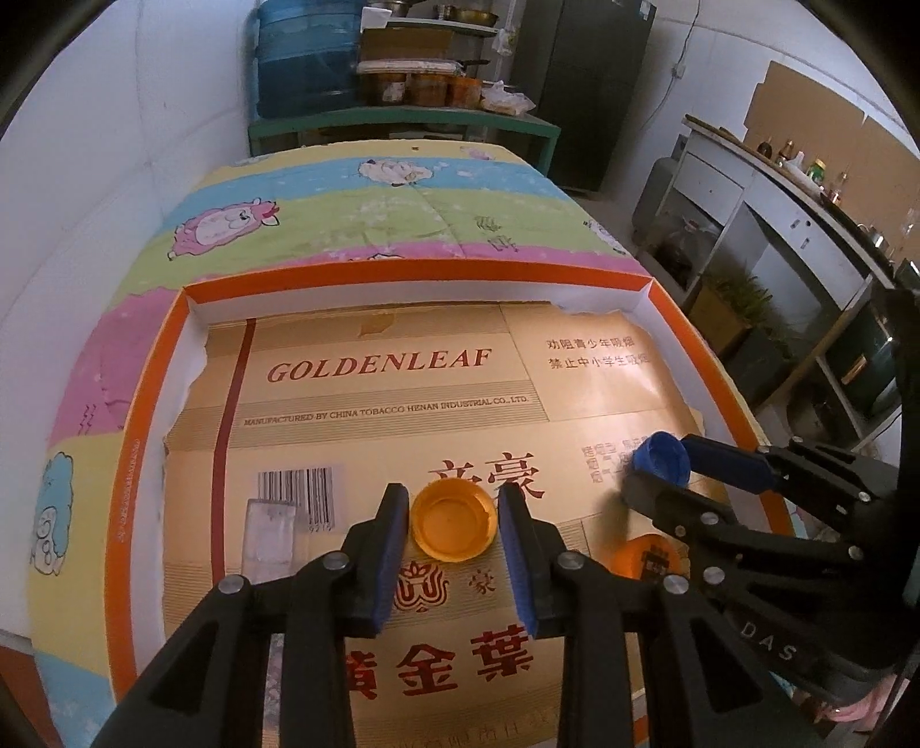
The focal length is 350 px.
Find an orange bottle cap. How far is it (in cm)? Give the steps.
Position in the image: (455, 527)
Opposite edges: (453, 477), (453, 563)
Size in pixels = 563 - 477 = 86 px
Actual size: about 3.1 cm
Distance = focal length * actual size / size in pixels = 350 * 3.1 / 86 = 12.6 cm
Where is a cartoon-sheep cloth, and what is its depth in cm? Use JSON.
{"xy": [345, 225], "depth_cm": 25.0}
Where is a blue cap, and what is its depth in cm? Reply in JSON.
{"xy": [662, 458], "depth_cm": 15.1}
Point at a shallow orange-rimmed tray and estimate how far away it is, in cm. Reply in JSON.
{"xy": [403, 277], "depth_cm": 17.9}
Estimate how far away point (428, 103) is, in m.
0.668
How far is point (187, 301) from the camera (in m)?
0.146
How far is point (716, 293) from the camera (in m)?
0.933
